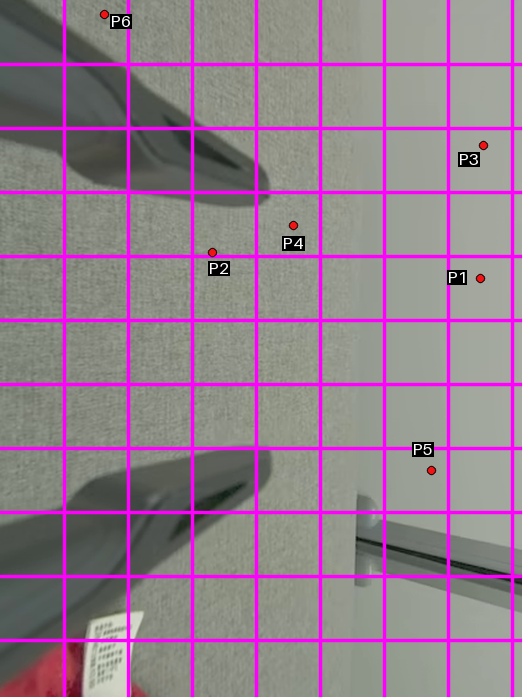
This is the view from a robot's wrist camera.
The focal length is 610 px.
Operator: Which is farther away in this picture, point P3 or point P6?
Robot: point P3
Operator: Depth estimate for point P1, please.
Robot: 66.8 centimeters
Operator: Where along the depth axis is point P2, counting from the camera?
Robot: 27.2 centimeters
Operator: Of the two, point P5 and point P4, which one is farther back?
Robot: point P5
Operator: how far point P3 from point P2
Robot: 51.4 centimeters
